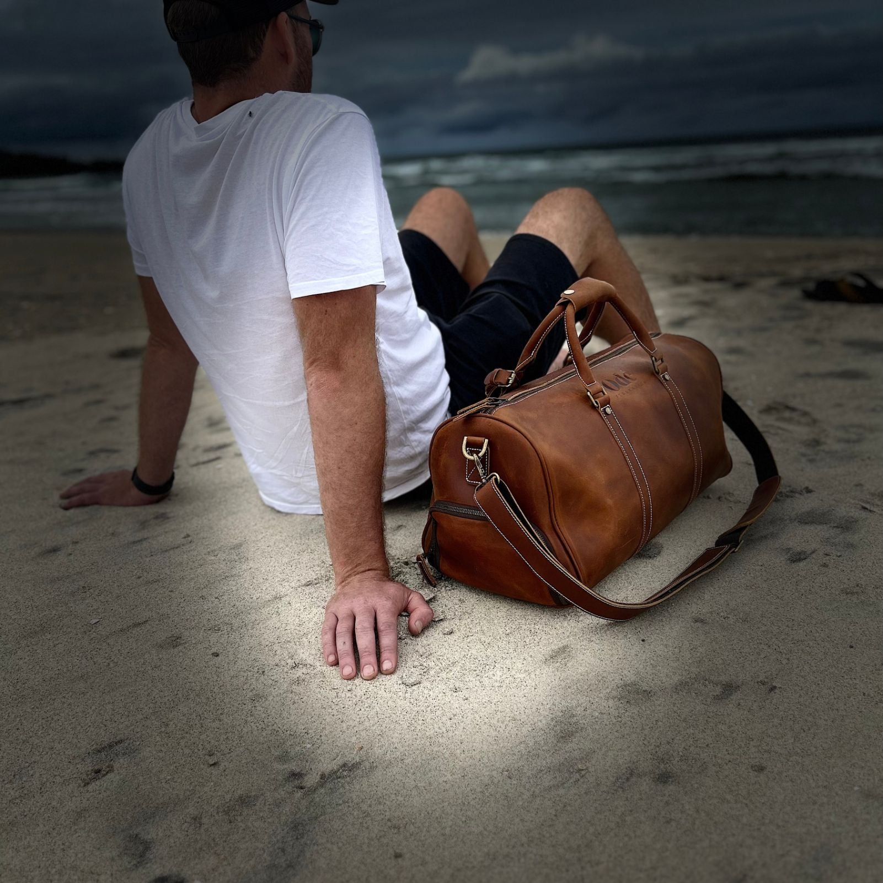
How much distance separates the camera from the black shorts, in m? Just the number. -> 1.9
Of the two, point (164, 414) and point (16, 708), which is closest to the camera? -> point (16, 708)
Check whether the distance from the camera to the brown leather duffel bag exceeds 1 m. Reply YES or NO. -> YES
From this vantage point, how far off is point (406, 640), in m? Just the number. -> 1.6
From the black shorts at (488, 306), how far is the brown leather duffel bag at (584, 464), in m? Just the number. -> 0.5
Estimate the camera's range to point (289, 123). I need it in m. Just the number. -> 1.5
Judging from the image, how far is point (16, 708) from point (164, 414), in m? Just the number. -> 0.6
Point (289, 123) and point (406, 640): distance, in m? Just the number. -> 0.7
